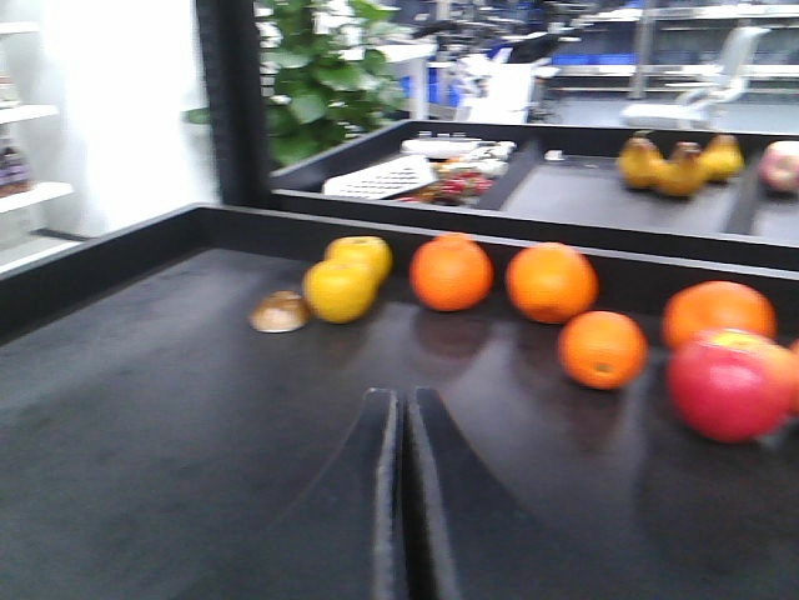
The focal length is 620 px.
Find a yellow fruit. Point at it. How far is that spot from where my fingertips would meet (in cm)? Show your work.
Where the fingertips would meet: pixel (399, 439), depth ≈ 12.0 cm
Yellow fruit: pixel (340, 288), depth ≈ 71.2 cm
Forward = object depth - fingertip depth = 71.2 - 12.0 = 59.2 cm
Right of the fingertips ≈ -6.8 cm
Down from the fingertips ≈ -2.6 cm
Straight-line distance = √(forward² + right² + down²) = √(59.2² + (-6.8)² + (-2.6)²) = 59.6 cm
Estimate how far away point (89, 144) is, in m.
2.296
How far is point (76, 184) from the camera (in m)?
2.406
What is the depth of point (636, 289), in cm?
74.2
